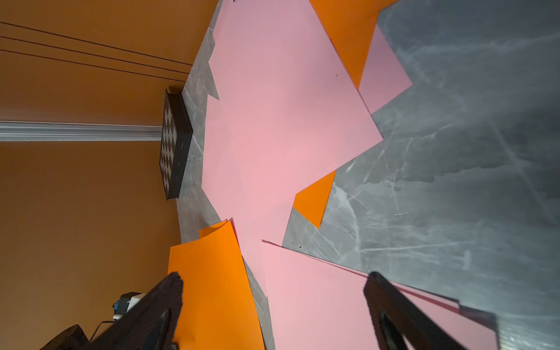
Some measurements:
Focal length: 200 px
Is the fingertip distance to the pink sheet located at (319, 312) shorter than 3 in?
no
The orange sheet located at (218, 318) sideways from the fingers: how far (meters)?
0.102 m left to line up with the orange sheet located at (218, 318).
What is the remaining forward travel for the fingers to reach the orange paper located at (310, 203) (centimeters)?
10.8 cm from the fingertips.
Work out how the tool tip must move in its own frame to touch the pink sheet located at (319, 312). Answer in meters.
In the gripper frame, the offset from the fingertips to the pink sheet located at (319, 312) is 0.047 m right, 0.129 m down and 0.061 m forward.
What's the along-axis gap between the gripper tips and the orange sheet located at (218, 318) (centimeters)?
14.4 cm.
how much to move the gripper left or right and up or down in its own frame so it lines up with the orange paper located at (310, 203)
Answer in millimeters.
The alignment correction needed for the orange paper located at (310, 203) in the gripper's frame is 36 mm right and 33 mm down.
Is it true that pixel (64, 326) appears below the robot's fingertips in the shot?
Yes.
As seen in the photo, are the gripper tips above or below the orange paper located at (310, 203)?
In the photo, the gripper tips are below the orange paper located at (310, 203).
